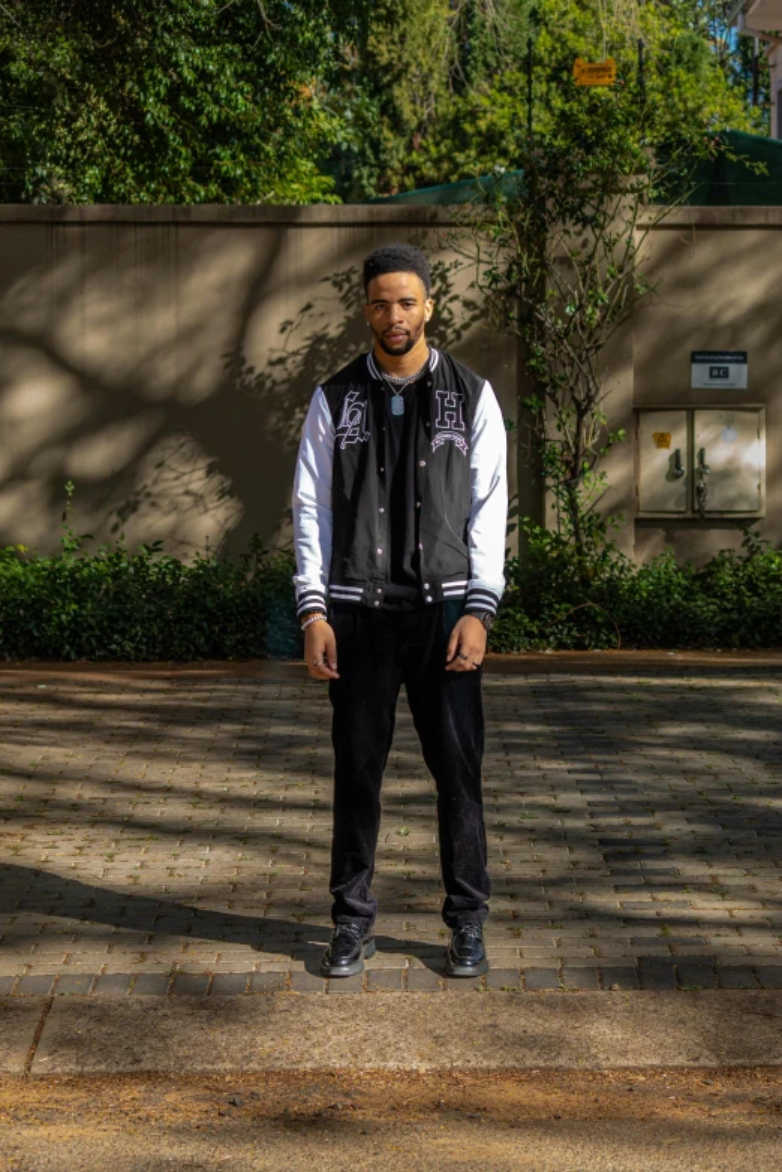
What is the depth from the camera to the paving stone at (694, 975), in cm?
492.6
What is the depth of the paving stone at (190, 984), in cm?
486.3
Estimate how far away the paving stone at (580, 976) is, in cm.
491.4
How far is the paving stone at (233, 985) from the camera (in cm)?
485.9
